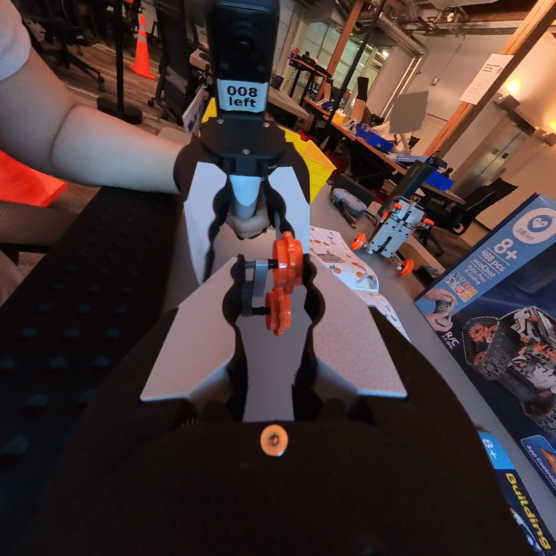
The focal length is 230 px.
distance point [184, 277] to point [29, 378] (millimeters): 148
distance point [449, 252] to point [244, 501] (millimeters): 4136
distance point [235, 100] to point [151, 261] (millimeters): 166
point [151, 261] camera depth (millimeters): 236
